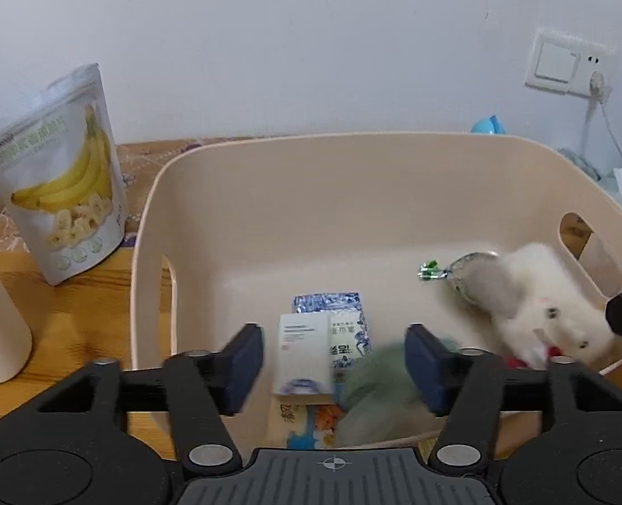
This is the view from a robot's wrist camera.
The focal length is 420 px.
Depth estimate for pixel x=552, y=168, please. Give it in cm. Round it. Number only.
29
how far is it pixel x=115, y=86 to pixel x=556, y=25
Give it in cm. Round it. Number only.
59
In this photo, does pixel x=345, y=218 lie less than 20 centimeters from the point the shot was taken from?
No
